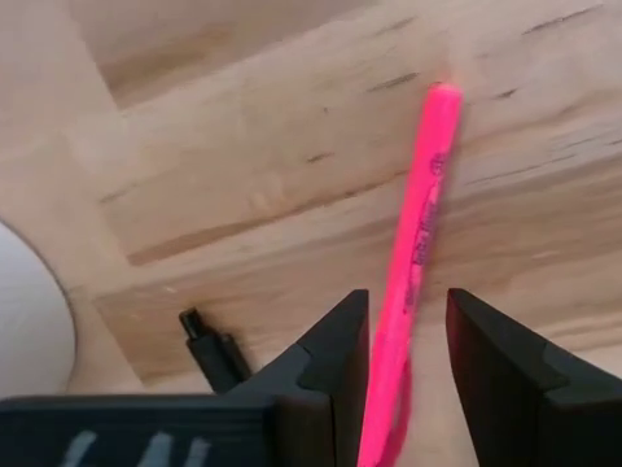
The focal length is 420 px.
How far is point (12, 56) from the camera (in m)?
0.123
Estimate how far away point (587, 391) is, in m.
0.059
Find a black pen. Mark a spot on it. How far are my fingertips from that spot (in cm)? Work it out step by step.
Where the fingertips would meet: pixel (413, 305), depth ≈ 10.9 cm
Black pen: pixel (213, 350), depth ≈ 14.3 cm
Ahead = object depth - fingertip depth = 14.3 - 10.9 = 3.4 cm
Right of the fingertips ≈ -6.5 cm
Down from the fingertips ≈ 2.1 cm
Total distance = √(ahead² + right² + down²) = √(3.4² + (-6.5)² + 2.1²) = 7.6 cm
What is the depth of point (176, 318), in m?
0.147
